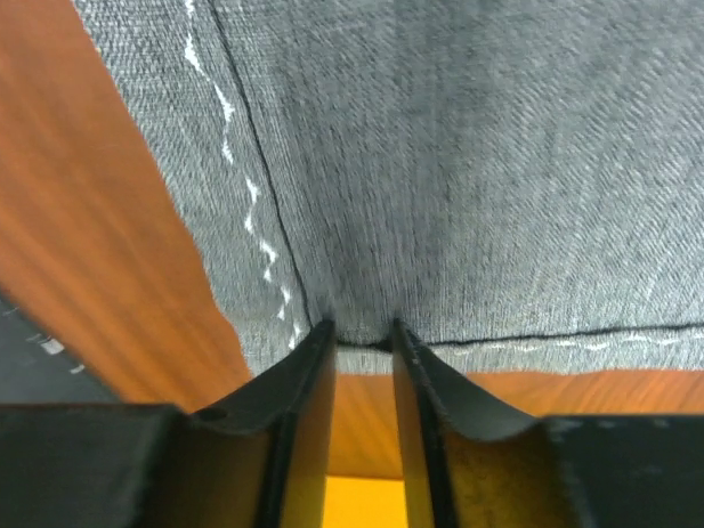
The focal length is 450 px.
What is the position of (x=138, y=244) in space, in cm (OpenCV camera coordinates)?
(-6.3, -0.6, 13.3)

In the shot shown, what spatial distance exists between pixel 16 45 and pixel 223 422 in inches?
3.47

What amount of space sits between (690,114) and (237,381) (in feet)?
0.566

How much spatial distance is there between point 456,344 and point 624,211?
67 mm

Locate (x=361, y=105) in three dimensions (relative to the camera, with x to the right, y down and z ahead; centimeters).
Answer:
(0.2, -3.4, 9.7)

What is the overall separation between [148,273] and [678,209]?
149 mm

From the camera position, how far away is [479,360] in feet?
0.511

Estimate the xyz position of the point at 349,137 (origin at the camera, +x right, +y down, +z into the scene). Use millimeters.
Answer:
(0, -29, 103)

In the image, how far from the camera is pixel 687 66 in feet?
0.279

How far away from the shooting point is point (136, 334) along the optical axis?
16.8 centimetres

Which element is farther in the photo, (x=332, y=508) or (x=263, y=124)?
(x=332, y=508)

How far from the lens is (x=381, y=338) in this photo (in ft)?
0.505

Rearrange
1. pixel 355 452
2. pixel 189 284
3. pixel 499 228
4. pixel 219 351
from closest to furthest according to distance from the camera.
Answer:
pixel 499 228
pixel 189 284
pixel 219 351
pixel 355 452

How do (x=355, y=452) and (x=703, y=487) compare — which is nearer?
(x=703, y=487)

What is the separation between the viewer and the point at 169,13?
8.7 centimetres

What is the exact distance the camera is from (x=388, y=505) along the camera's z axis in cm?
24.4

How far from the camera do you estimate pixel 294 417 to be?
0.072m

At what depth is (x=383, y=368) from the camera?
0.549 feet

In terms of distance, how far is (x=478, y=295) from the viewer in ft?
0.442

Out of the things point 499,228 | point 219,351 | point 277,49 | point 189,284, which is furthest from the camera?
point 219,351

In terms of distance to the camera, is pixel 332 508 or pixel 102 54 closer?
pixel 102 54

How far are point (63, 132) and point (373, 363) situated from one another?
11.6 cm

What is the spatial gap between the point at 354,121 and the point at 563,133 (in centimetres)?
4.6
